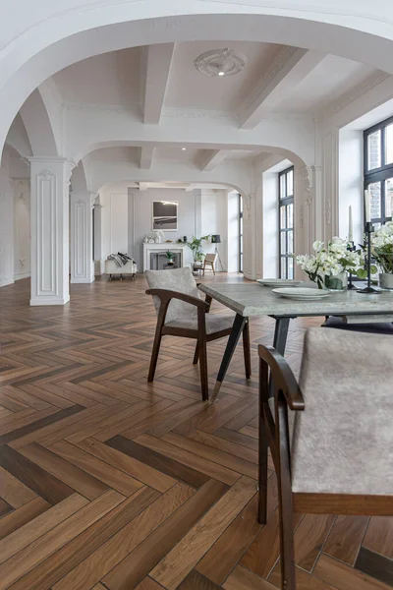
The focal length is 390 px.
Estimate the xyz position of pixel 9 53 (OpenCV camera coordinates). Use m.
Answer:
(-1.09, -1.41, 2.29)

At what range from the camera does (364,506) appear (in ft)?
2.60

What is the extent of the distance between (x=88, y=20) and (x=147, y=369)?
2.28 meters

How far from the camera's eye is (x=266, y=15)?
2.61 m

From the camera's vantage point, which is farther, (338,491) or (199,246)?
(199,246)

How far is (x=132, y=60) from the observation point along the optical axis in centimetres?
443

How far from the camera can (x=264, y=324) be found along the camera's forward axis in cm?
441

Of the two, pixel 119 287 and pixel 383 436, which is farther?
pixel 119 287

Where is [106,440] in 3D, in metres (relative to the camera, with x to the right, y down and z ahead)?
(-0.39, 0.62, 1.68)

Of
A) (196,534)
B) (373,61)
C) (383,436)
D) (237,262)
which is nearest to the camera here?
(383,436)

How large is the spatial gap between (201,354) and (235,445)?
59cm

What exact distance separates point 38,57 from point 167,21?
2.87 feet

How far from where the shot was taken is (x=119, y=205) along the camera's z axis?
13.5 metres

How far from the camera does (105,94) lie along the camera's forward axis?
5.51 metres

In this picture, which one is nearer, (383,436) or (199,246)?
(383,436)

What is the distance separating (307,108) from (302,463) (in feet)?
21.3

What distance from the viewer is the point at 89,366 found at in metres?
2.76

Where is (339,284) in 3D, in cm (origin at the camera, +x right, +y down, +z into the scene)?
(75, -5, 205)

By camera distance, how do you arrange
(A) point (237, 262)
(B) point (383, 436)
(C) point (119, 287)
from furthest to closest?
(A) point (237, 262) → (C) point (119, 287) → (B) point (383, 436)

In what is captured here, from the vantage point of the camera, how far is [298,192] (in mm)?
7371

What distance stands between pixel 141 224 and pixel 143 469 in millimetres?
12844

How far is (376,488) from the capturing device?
78 cm

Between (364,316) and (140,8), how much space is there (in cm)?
235
